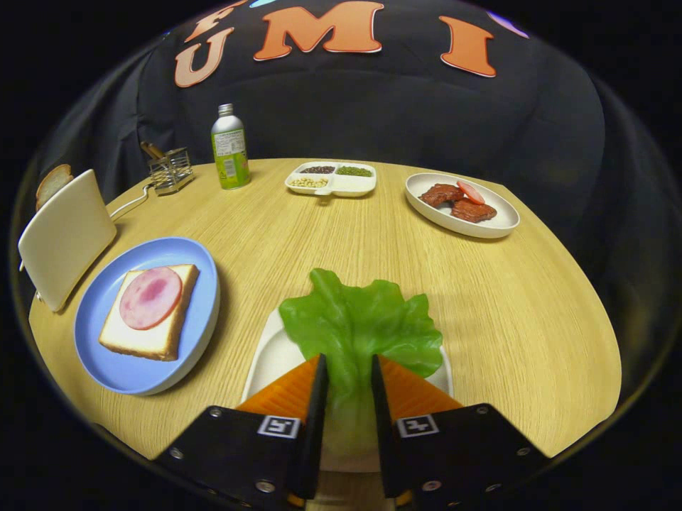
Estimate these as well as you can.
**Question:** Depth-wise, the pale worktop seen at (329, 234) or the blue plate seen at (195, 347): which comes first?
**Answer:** The blue plate.

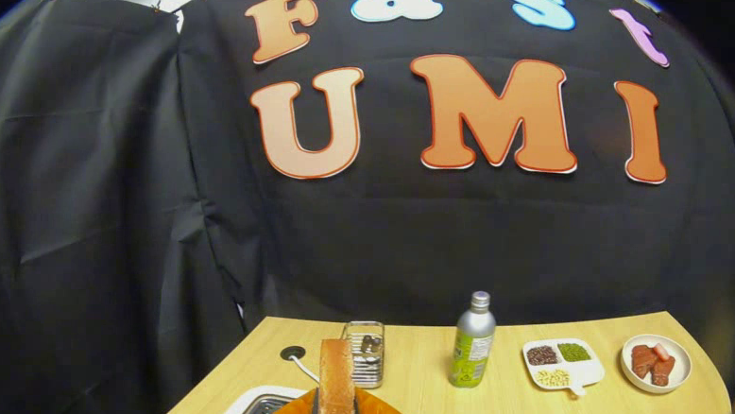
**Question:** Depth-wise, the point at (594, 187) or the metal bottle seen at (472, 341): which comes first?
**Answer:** The metal bottle seen at (472, 341).

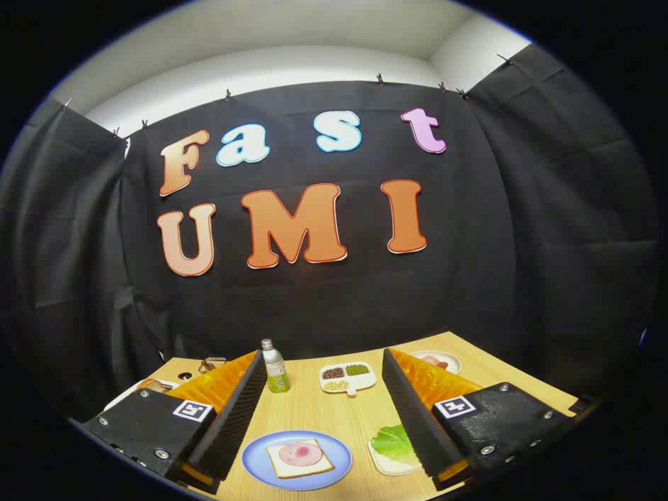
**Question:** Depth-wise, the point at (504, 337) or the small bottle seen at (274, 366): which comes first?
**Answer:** The small bottle seen at (274, 366).

